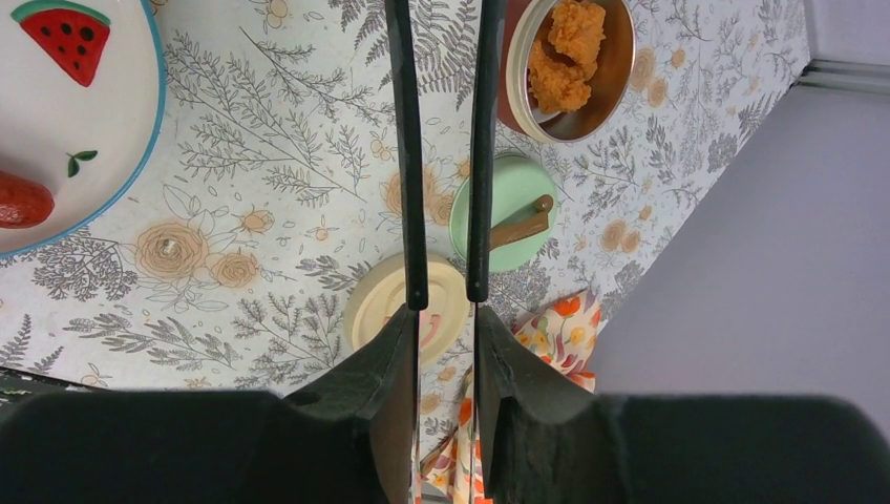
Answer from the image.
How far is the white plate at (66, 118) in front of your fingers, counting only the direction they point?
[A] 6.1 centimetres
[B] 12.0 centimetres
[C] 3.1 centimetres
B
How far past the fingertips, in the pointing direction, is the cream-lidded bowl at (564, 126)?
[A] 7.4 centimetres
[B] 23.3 centimetres
[C] 13.1 centimetres
B
Camera view: the cream-lidded bowl at (564, 126) left or right of the gripper?
[A] right
[B] left
A
Please estimate the fingertips' distance from the glossy red sausage at (26, 198).
[A] 2.3 centimetres
[B] 10.4 centimetres
[C] 22.0 centimetres
[D] 4.9 centimetres
C
Left or right: where is the white plate at (66, 118) relative to the jaws?
[A] left
[B] right
A
